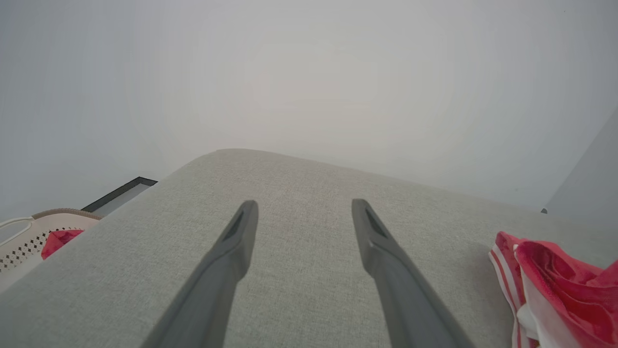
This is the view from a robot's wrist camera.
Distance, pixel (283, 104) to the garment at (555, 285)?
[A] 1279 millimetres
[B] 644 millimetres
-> B
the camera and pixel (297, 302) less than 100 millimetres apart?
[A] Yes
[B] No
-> B
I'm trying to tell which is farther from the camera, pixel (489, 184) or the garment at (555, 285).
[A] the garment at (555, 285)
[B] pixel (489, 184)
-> B
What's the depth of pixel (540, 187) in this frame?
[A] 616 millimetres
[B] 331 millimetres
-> A
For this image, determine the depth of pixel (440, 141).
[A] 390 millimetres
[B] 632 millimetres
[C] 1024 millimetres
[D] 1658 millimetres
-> B
